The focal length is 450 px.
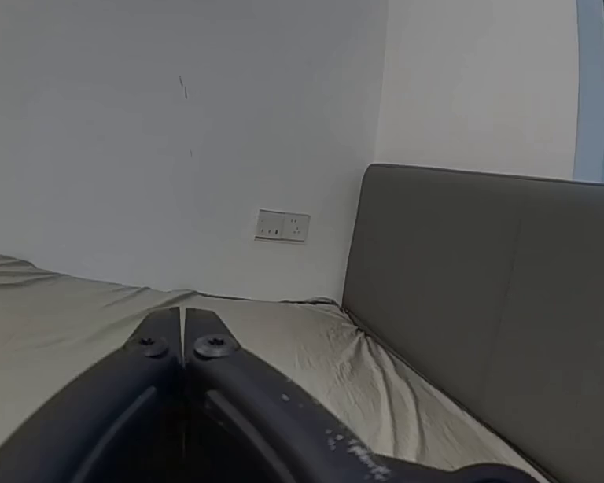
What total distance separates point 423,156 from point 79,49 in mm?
1090

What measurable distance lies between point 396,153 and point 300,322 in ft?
1.952

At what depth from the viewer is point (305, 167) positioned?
1.458 metres

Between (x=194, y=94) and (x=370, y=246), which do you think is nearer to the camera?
(x=194, y=94)

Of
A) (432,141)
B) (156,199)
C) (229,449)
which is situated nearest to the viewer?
(229,449)

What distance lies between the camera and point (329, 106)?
1.443 meters

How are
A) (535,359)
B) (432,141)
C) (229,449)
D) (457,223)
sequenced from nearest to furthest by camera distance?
(229,449) → (535,359) → (457,223) → (432,141)

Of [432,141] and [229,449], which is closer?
[229,449]

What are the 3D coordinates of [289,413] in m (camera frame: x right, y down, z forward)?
(-0.001, 0.030, 0.076)

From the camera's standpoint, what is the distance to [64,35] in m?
1.114

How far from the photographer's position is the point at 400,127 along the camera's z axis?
137.7 cm

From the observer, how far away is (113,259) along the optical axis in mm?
1320

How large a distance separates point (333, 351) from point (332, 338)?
8.8 centimetres

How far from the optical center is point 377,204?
1386 millimetres

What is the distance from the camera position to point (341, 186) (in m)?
1.513

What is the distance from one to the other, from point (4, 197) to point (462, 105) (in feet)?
4.465

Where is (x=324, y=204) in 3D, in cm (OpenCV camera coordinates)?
(7.5, -12.3, 150.7)

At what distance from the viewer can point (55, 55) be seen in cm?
111.9

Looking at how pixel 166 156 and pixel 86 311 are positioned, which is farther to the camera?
pixel 166 156

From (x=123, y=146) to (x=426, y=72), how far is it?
3.116 feet

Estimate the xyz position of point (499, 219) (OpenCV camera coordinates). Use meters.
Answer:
(0.410, -0.025, 0.891)

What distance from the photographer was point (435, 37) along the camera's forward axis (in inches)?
47.11

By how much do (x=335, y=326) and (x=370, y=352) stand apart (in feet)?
0.591
